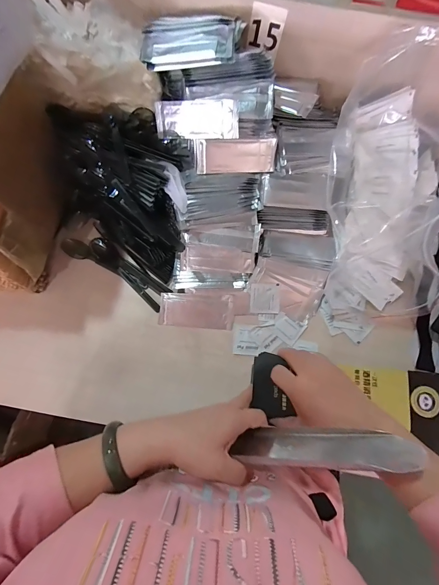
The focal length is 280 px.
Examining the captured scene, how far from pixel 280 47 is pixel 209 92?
146 mm

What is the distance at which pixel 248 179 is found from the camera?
440mm

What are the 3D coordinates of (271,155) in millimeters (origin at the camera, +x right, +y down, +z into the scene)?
(81, -215, 445)

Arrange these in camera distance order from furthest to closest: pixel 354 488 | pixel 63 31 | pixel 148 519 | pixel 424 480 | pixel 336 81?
1. pixel 354 488
2. pixel 336 81
3. pixel 63 31
4. pixel 424 480
5. pixel 148 519

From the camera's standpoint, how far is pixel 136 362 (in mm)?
459

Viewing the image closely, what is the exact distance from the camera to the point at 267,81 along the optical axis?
0.391 metres

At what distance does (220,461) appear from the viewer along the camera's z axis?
11.56 inches

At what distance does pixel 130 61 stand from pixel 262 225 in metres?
0.305

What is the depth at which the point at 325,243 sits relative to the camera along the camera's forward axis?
1.590 feet

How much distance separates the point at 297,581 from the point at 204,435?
0.447 feet

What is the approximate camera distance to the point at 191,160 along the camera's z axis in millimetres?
462

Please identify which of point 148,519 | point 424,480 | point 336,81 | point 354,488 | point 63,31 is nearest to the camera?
point 148,519

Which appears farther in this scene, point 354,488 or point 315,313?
point 354,488

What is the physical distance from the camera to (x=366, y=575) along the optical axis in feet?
2.646

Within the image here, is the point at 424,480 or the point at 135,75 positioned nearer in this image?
the point at 424,480

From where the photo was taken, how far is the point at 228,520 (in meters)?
0.234

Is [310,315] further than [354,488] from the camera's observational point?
No

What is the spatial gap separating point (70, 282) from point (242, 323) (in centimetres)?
29.9

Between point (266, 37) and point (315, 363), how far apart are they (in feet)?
1.590

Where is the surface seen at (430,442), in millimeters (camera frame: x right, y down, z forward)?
(286, 204, 386)

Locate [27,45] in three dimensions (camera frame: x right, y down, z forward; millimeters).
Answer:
(-256, -330, 379)

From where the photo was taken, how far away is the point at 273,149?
44.1 centimetres

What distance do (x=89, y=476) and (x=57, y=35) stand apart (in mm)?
567
